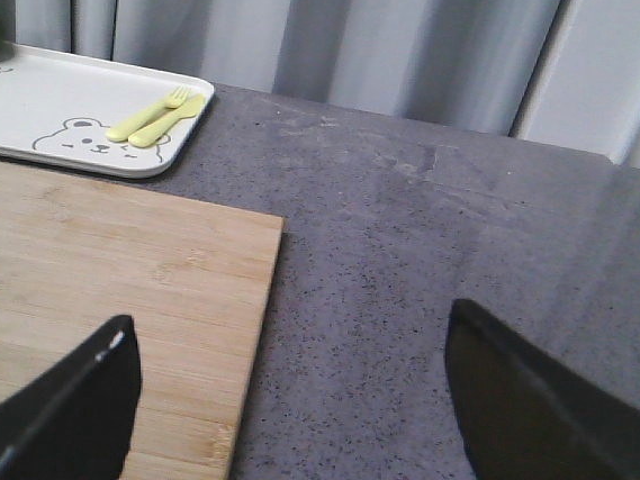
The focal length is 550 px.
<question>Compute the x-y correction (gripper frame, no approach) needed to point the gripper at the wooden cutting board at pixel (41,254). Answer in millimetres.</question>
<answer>161 millimetres to the left / 88 millimetres down</answer>
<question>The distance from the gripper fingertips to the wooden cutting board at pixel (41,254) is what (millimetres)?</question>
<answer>287 millimetres</answer>
